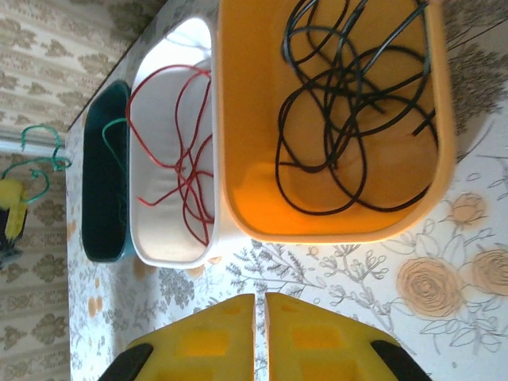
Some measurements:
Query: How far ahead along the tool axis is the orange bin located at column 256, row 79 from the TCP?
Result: 9.1 inches.
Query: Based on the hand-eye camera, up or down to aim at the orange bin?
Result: Up.
